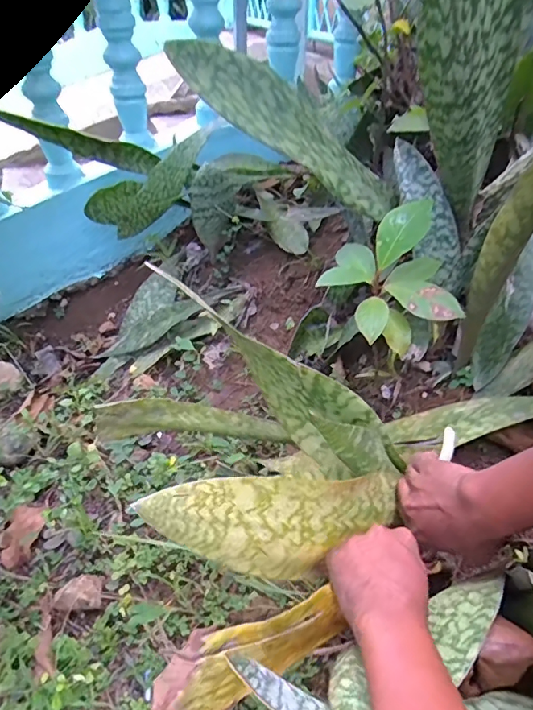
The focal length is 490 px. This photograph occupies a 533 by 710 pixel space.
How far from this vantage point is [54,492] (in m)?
0.85

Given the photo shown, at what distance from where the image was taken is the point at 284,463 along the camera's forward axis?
794 mm

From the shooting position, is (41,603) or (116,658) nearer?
(116,658)

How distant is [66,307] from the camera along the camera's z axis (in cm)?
127.1

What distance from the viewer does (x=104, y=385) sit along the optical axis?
1.05 m

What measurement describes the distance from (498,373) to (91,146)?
830mm

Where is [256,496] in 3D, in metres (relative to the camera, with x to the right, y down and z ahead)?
(-0.008, 0.110, 0.385)

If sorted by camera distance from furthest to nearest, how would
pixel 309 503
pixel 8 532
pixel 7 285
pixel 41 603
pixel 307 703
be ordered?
1. pixel 7 285
2. pixel 8 532
3. pixel 41 603
4. pixel 309 503
5. pixel 307 703

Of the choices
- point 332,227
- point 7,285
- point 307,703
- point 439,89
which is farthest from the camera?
point 7,285

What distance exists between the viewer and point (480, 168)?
0.60 metres

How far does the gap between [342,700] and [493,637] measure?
0.13 metres

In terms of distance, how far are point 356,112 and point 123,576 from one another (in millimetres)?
1000

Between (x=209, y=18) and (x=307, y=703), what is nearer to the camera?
(x=307, y=703)

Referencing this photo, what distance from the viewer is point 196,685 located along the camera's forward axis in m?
0.33

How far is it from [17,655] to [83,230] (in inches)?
34.91

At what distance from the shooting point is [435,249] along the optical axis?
675 millimetres

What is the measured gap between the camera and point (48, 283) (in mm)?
1222

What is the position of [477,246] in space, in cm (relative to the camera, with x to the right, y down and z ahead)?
(24.6, -12.7, 57.7)

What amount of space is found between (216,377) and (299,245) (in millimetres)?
308

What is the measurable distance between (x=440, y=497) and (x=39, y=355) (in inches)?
40.91

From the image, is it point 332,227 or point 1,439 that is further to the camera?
point 332,227

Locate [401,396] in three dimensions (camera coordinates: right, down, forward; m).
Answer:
(0.202, 0.062, 0.740)

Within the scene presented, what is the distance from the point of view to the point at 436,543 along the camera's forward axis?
1.425ft
